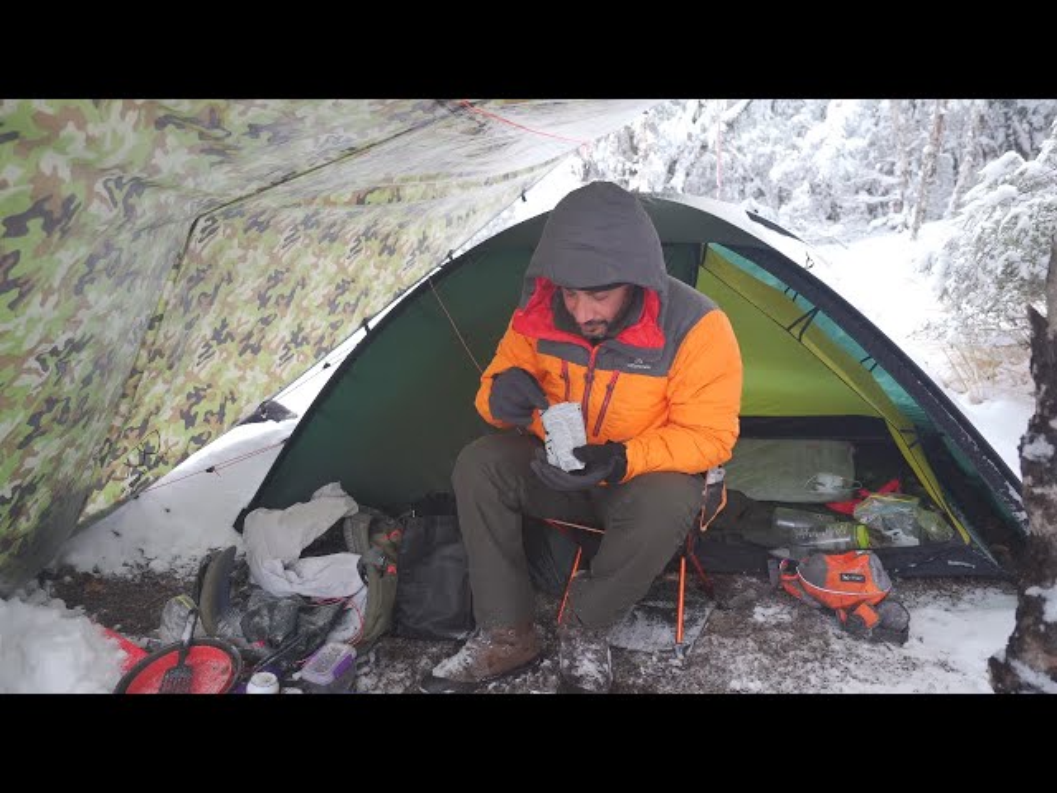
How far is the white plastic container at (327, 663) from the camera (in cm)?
230.5
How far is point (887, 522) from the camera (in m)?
3.123
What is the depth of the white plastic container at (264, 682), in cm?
213.1
